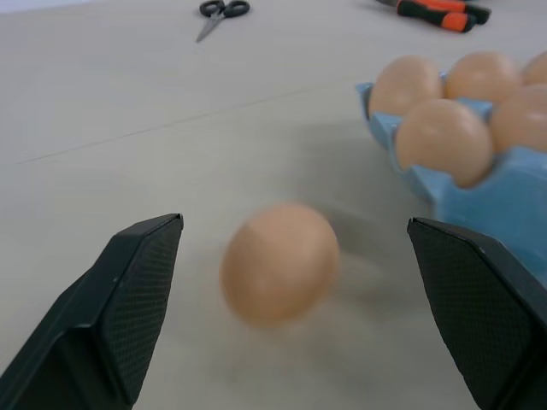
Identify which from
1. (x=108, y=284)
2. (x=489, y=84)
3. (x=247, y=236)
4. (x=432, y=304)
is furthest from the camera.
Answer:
(x=489, y=84)

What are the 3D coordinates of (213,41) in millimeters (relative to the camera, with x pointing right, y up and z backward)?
(-68, 187, -379)

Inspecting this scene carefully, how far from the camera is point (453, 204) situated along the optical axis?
0.434ft

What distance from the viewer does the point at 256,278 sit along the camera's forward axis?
114 millimetres

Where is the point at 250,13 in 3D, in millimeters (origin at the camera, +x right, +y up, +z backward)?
(-31, 264, -456)

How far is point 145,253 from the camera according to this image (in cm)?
7.3

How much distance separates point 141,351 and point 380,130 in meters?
0.144

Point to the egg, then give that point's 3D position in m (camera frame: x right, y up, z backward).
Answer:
[279, 262], at (0.002, -0.019, -0.114)

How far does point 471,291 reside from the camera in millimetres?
70

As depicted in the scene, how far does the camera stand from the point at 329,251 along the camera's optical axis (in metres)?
0.121

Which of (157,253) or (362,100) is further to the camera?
(362,100)

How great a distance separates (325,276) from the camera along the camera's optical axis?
0.119m

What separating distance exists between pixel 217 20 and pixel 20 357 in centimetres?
46.2

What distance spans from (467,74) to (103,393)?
0.202 m

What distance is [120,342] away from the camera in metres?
0.061

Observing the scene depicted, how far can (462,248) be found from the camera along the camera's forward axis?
7.4cm

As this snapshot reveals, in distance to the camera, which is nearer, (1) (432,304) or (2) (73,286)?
(2) (73,286)

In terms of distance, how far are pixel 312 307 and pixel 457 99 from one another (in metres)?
0.136
